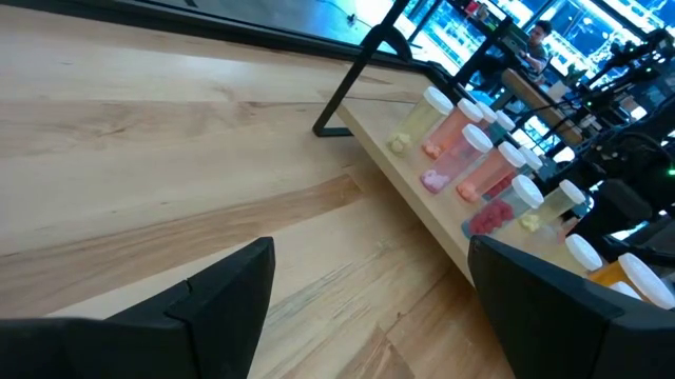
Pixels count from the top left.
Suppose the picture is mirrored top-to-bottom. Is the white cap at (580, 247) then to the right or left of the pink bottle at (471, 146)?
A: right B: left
A
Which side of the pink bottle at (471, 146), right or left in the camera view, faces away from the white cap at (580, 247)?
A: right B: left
B
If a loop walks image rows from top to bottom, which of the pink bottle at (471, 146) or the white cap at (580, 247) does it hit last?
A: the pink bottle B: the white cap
B
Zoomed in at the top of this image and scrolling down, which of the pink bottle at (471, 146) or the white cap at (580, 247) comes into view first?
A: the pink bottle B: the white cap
A
